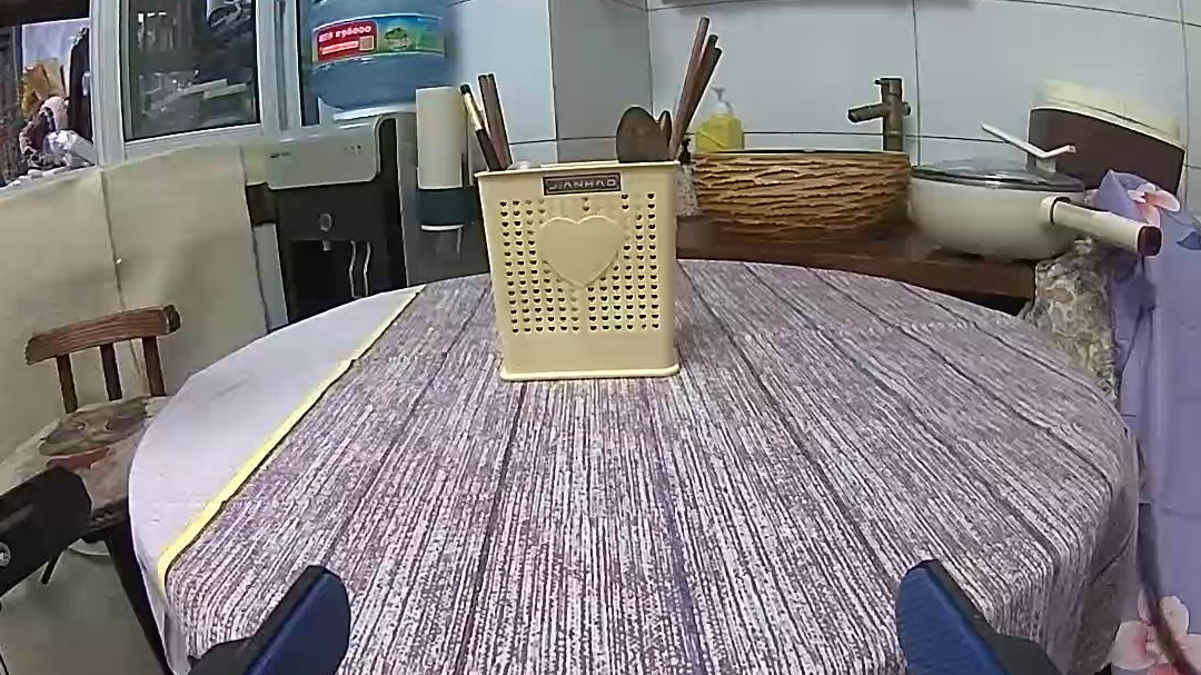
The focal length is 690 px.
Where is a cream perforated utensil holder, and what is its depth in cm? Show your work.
Location: (579, 240)
Opposite edges: (491, 273), (674, 267)
Apparent span = sqrt((674 - 491)**2 + (273 - 267)**2) = 183 px
Physical span ~ 12.9 cm
Depth = focal length * physical span / apparent span = 690 * 12.9 / 183 = 48.6 cm
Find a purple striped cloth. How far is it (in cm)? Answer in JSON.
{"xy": [623, 597], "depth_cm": 26.1}
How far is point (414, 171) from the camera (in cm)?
105.0
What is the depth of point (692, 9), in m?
1.348
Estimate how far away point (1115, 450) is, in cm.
33.6
